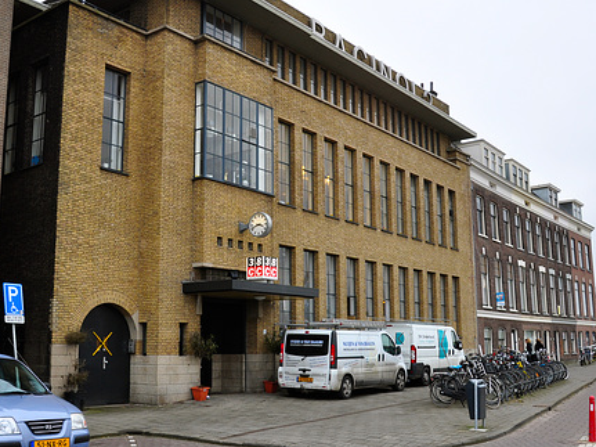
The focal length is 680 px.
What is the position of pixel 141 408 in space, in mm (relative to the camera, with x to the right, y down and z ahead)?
(-4263, 5058, 18313)

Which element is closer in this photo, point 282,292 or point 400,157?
point 282,292

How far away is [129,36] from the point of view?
21051 millimetres

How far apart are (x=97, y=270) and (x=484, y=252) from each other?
30958mm

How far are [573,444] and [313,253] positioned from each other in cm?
1565

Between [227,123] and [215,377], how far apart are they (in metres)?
8.51

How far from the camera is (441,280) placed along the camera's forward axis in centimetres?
3785

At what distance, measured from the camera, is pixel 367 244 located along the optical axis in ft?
102

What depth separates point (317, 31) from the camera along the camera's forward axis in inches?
1146

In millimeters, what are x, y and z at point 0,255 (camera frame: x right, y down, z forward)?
(-8727, 933, 19489)

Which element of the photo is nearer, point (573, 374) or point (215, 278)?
point (215, 278)

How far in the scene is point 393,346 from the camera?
2415 cm

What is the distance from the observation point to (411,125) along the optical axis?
3711 centimetres

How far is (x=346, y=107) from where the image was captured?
103 ft

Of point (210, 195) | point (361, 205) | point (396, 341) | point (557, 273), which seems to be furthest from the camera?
point (557, 273)

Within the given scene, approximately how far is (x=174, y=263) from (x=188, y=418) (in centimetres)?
546

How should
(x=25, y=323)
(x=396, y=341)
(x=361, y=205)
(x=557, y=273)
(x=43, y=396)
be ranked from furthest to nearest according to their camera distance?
(x=557, y=273) → (x=361, y=205) → (x=396, y=341) → (x=25, y=323) → (x=43, y=396)

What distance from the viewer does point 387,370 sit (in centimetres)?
2361

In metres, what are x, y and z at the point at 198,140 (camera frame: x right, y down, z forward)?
(-3.21, -2.67, 21.77)

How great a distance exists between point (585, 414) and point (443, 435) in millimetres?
6174

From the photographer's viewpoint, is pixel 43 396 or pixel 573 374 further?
pixel 573 374

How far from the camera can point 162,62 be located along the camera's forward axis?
21064 millimetres

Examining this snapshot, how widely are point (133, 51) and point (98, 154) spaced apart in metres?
3.87
